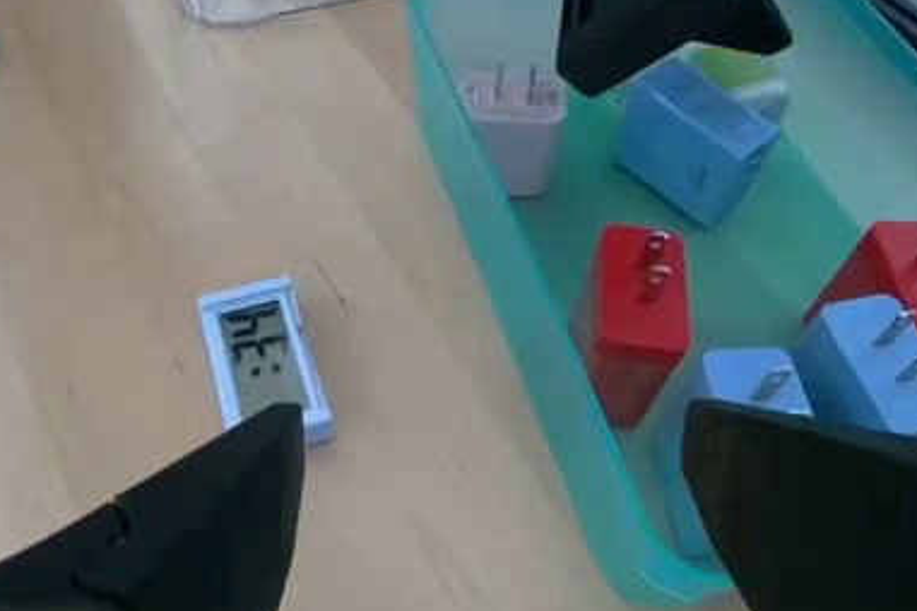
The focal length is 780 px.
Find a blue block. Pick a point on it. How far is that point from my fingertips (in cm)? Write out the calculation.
Where the fingertips would meet: at (508, 440), depth ≈ 10.9 cm
Blue block: at (691, 140), depth ≈ 30.9 cm
Forward = object depth - fingertip depth = 30.9 - 10.9 = 20.0 cm
Right of the fingertips ≈ 9.2 cm
Down from the fingertips ≈ -8.5 cm
Straight-line distance = √(forward² + right² + down²) = √(20.0² + 9.2² + (-8.5)²) = 23.6 cm
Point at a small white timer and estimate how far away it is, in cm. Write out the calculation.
Position in the image: (249, 316)
Opposite edges: (215, 380), (311, 356)
Size in the image = √((311 - 215)² + (380 - 356)²) = 99 px
True size ≈ 3.4 cm
Depth = focal length × true size / size in the image = 780 × 3.4 / 99 = 26.8 cm
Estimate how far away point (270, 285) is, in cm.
29.0
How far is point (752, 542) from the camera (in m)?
0.089
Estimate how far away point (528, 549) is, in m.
0.255
